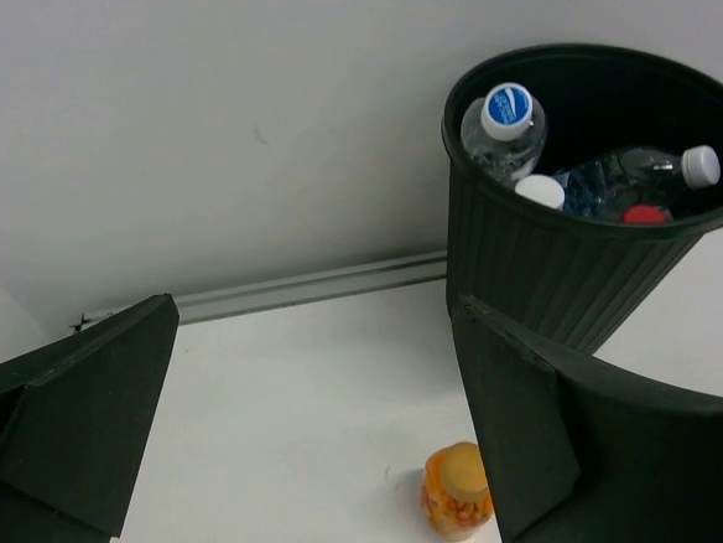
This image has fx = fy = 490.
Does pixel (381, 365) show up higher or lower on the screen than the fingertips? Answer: lower
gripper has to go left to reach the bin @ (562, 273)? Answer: no
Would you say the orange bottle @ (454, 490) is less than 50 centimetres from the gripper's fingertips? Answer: yes
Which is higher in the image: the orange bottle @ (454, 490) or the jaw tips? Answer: the jaw tips
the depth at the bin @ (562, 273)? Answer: 37.5 centimetres
